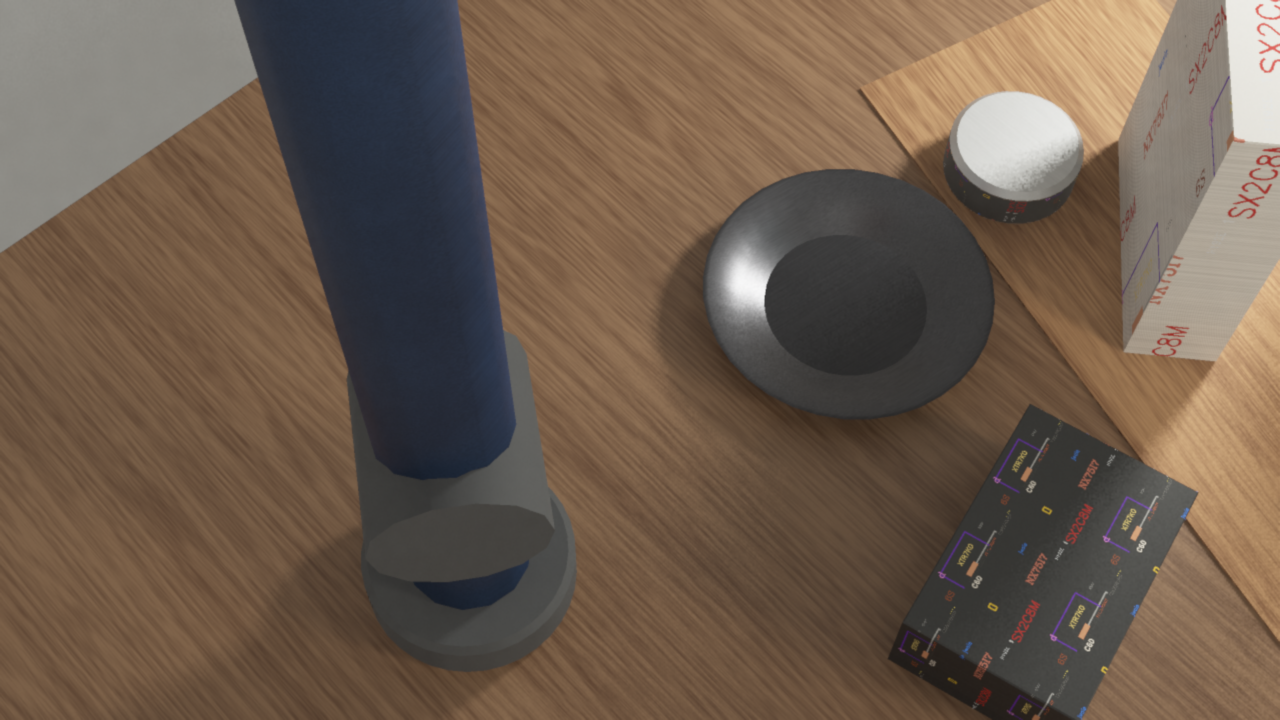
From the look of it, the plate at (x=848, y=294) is 1.102 m from the camera.
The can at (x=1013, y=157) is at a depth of 1.112 m.
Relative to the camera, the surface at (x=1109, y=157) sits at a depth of 1.156 m.
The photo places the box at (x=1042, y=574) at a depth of 0.953 m.
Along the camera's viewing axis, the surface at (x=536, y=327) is 1.093 m out.
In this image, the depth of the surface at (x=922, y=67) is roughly 1.189 m.
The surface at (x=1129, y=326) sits 1.076 m from the camera.
